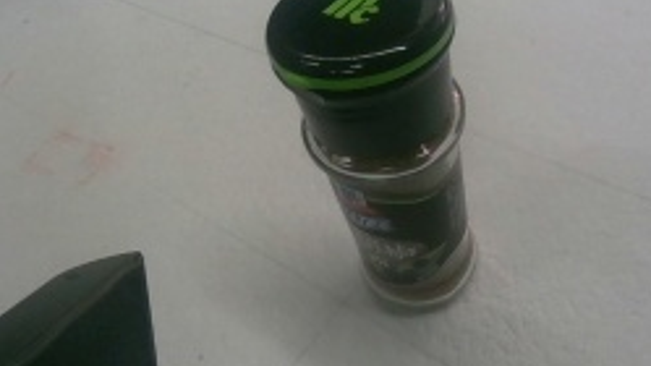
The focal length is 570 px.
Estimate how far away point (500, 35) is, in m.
0.269
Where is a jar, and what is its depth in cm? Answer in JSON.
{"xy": [388, 132], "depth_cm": 12.6}
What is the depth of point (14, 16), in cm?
36.4
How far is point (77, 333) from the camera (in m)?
0.070
